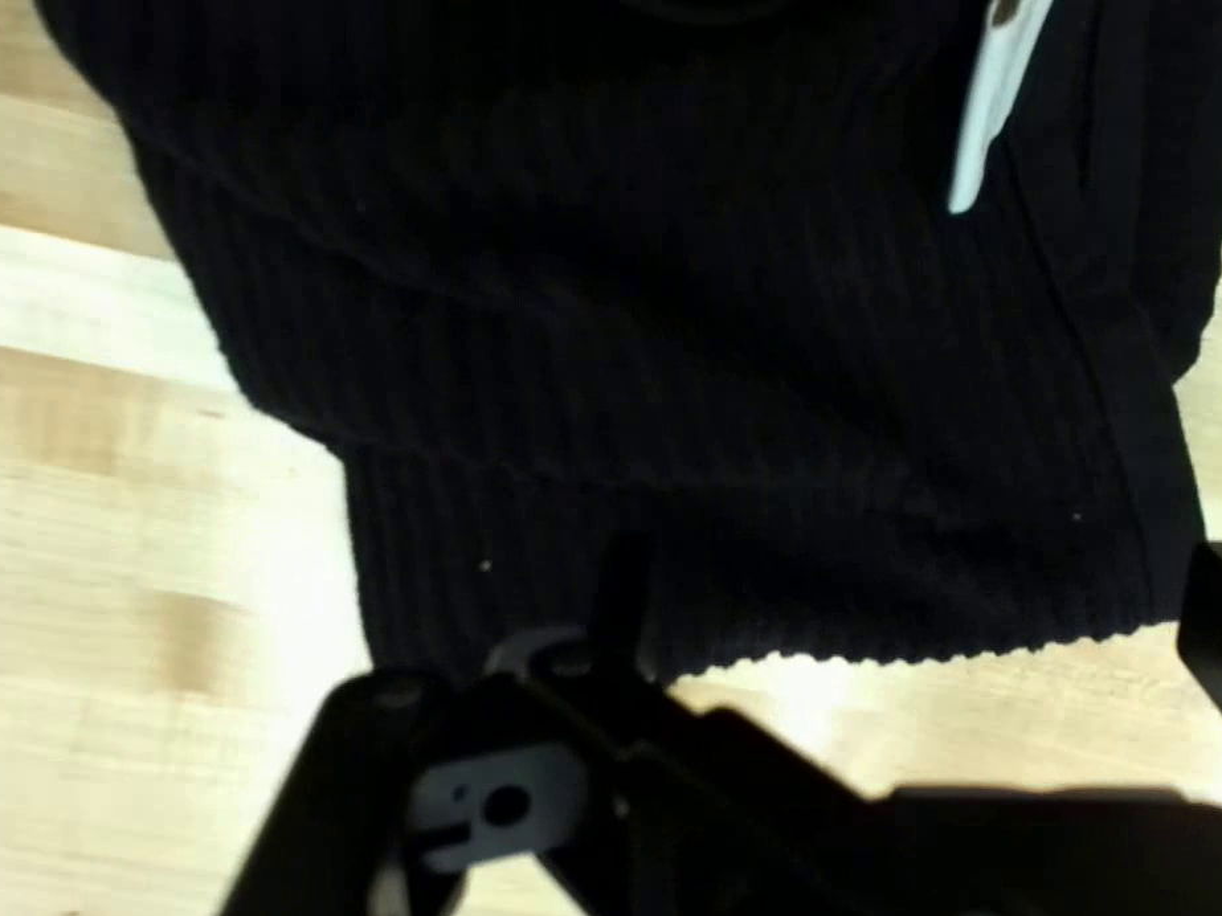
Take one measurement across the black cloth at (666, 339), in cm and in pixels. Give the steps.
Real size ≈ 20.9 cm
Endpoints: (220, 339), (1198, 339)
Apparent size = 1198 − 220 = 978 px
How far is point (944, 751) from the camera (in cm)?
28.4
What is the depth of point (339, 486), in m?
0.24
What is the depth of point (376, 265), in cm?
16.6
